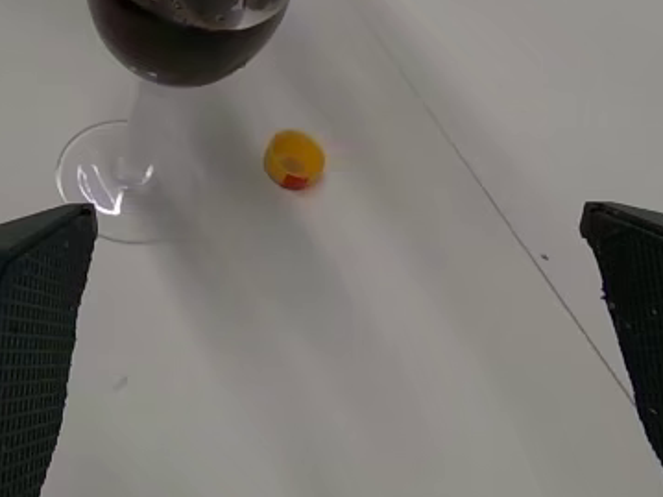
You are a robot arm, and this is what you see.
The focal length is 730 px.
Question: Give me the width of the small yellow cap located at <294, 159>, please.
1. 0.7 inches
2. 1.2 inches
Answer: 2

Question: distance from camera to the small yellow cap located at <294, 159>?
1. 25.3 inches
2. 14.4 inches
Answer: 2

